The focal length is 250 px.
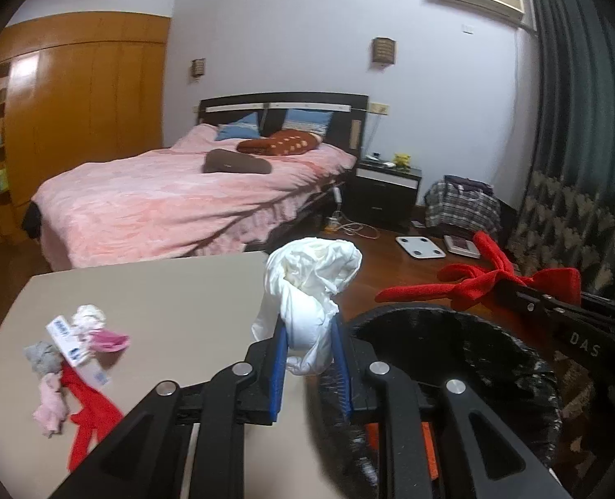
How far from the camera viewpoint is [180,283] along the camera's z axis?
0.376m

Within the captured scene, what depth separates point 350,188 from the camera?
1.829m

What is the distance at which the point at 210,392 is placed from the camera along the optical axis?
0.064 metres

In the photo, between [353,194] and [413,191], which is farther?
[353,194]

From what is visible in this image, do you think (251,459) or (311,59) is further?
(311,59)

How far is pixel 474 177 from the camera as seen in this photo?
168.8 cm

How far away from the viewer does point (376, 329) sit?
0.324m

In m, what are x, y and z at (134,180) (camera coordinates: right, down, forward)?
(-0.727, -0.294, 0.856)

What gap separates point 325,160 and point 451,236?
3.677 ft

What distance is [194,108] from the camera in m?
2.499

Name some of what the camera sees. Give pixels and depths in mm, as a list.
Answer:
- beige table [164, 295]: 345 mm
- nightstand [387, 189]: 1710 mm
- scale [418, 247]: 1615 mm
- pink bed [177, 200]: 703 mm
- black-lined trash bin [495, 337]: 302 mm
- crumpled white bag [314, 280]: 124 mm

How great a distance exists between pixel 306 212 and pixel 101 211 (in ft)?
3.338

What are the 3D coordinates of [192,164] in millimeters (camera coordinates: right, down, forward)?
(-625, -466, 1227)

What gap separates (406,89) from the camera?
1.646 meters

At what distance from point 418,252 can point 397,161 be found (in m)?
0.777

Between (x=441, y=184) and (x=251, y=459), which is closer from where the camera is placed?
(x=251, y=459)

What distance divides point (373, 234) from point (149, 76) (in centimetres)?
337.6

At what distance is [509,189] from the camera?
61.82 inches
